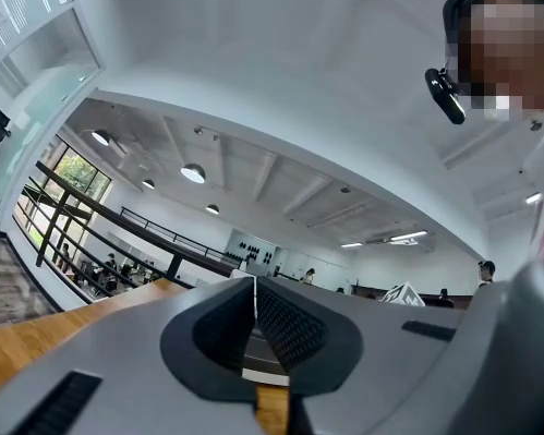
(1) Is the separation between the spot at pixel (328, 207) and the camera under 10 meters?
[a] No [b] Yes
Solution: [b]
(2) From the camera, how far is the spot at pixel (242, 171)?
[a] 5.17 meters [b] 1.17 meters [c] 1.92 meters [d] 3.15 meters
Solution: [a]
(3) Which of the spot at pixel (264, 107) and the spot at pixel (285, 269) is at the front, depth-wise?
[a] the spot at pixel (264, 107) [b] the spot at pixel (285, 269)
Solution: [a]
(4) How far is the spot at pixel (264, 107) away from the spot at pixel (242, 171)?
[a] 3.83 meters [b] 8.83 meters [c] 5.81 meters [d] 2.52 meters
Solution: [a]
